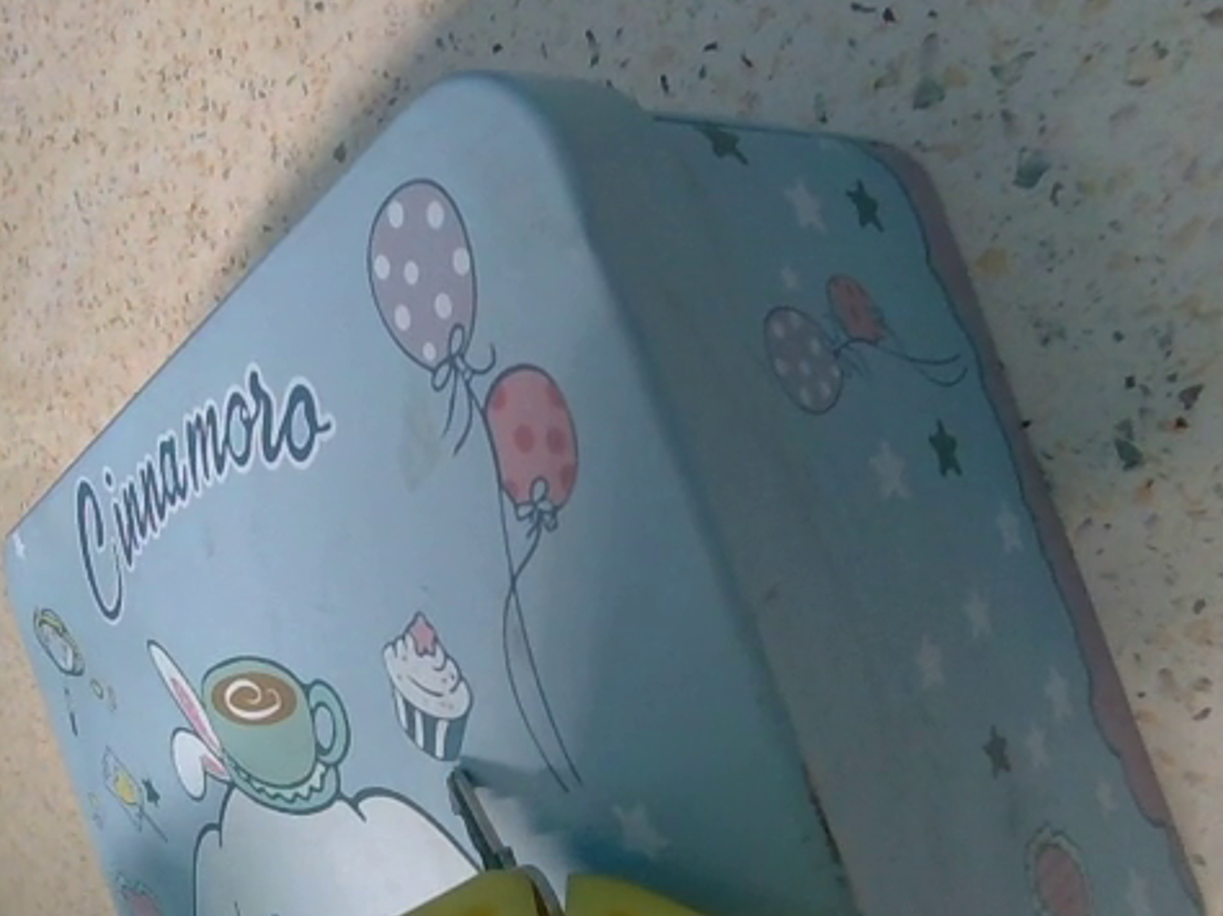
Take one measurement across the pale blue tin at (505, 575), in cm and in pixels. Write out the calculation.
True size ≈ 16.9 cm
Endpoints: (34, 506), (1112, 665)
Size in pixels = √((1112 - 34)² + (665 - 506)²) = 1090 px
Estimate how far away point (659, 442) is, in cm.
7.9
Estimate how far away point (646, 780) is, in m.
0.09
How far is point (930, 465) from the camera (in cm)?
10.8
